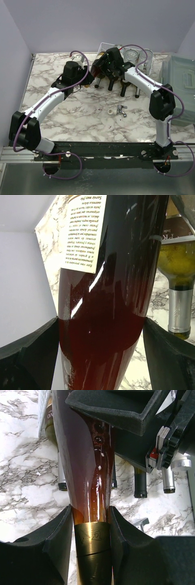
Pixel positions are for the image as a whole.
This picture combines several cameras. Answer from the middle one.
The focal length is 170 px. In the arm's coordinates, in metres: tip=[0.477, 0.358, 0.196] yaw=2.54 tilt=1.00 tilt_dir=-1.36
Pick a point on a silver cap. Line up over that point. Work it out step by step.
Silver cap: at (180, 307)
Where the gripper would land: (171, 300)
Error right in the image ≈ 0.011 m
Error up in the image ≈ -0.008 m
Image right, in the arm's axes = (cos(yaw), sin(yaw)) = (cos(2.54), sin(2.54)) = (-0.824, 0.566)
Image up, in the arm's axes = (-sin(yaw), cos(yaw)) = (-0.566, -0.824)
Move = error right * image right + error up * image up = 0.011 * (-0.824, 0.566) + (-0.008) * (-0.566, -0.824) = (-0.005, 0.013) m
Goal = tip + move = (0.477, 0.358) + (-0.005, 0.013) = (0.472, 0.371) m
Length of the move = sqrt((-0.005)^2 + 0.013^2) = 0.014 m
Lined up before the move (within 0.02 m)? 0.014 < 0.02, so yes
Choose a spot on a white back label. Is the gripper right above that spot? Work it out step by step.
White back label: at (84, 232)
Where the gripper would land: (171, 300)
Error right in the image ≈ 0.017 m (as if seen from straight overhead; perspective puts the point's pixel left of the landing spot)
Error up in the image ≈ 0.070 m
Image right, in the arm's axes = (cos(yaw), sin(yaw)) = (cos(2.54), sin(2.54)) = (-0.824, 0.566)
Image up, in the arm's axes = (-sin(yaw), cos(yaw)) = (-0.566, -0.824)
Move = error right * image right + error up * image up = 0.017 * (-0.824, 0.566) + 0.070 * (-0.566, -0.824) = (-0.054, -0.048) m
Goal = tip + move = (0.477, 0.358) + (-0.054, -0.048) = (0.423, 0.310) m
Length of the move = sqrt((-0.054)^2 + (-0.048)^2) = 0.072 m
Lined up (within 0.02 m)? 0.072 >= 0.02, so no
